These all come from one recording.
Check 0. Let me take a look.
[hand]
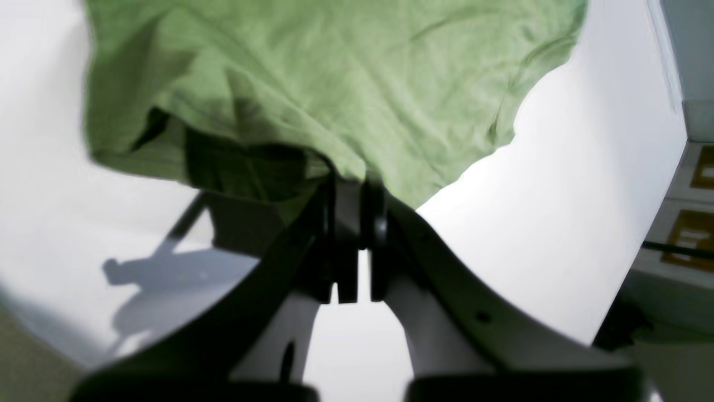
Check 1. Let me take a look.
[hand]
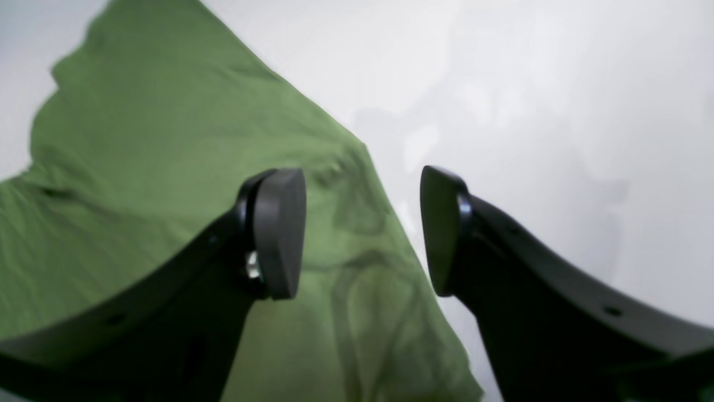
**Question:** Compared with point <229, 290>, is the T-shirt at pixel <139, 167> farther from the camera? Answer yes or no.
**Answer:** Yes

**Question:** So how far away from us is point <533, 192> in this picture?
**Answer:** About 0.188 m

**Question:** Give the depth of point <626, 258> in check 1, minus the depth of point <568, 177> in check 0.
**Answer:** -0.222 m

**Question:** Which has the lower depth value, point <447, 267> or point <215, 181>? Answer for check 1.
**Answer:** Point <447, 267>

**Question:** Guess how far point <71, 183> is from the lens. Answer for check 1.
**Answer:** About 0.231 m

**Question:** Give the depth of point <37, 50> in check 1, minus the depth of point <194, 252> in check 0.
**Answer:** 0.042 m

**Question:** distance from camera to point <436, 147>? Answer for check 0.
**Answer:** About 0.266 m

